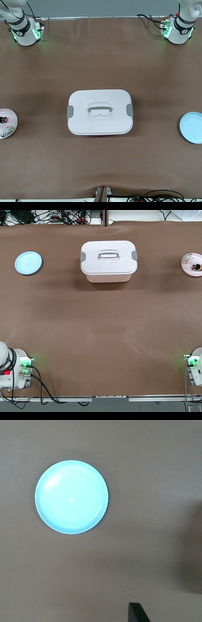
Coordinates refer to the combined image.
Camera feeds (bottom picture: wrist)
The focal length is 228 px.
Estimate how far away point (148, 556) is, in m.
0.618
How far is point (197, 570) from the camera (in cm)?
62.3
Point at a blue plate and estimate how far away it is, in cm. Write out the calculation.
Position in the image: (71, 496)
Endpoints: (34, 497), (108, 497)
Span in the image = 108 - 34 = 74 px
True span ≈ 18.7 cm
Depth = focal length · true span / span in the image = 228 · 18.7 / 74 = 57.6 cm
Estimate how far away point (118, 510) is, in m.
0.600
